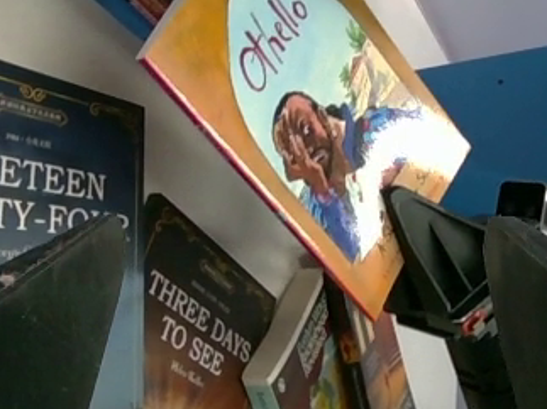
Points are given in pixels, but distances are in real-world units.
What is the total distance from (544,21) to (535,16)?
0.057 feet

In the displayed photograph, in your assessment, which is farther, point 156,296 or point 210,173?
point 210,173

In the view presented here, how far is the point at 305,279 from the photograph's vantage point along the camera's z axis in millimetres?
534

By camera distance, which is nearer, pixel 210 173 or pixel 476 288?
pixel 476 288

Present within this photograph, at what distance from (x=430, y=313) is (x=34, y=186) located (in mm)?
224

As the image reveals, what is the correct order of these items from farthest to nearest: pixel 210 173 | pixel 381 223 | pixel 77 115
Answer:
1. pixel 210 173
2. pixel 381 223
3. pixel 77 115

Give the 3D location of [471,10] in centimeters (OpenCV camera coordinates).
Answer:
(27.8, -27.2, 89.4)

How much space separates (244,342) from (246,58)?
0.760ft

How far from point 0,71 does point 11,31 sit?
39mm

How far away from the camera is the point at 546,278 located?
109 mm

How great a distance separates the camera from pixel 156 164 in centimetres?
41.5

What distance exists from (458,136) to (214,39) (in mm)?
188

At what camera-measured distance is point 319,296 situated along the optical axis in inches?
20.67

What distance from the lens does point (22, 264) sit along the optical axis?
11.6 centimetres

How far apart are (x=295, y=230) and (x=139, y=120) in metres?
0.114

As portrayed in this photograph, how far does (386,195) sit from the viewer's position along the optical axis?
1.196 ft

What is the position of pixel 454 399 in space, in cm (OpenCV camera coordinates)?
(23.7, 25.5, 86.4)

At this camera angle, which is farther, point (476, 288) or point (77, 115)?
point (476, 288)

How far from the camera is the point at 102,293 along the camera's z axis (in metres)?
0.142

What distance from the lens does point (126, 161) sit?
0.358 metres

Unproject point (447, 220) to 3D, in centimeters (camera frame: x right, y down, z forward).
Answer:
(10.4, 1.0, 39.0)

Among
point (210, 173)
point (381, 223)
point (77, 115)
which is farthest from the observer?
point (210, 173)

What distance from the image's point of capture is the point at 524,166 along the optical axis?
0.614 meters
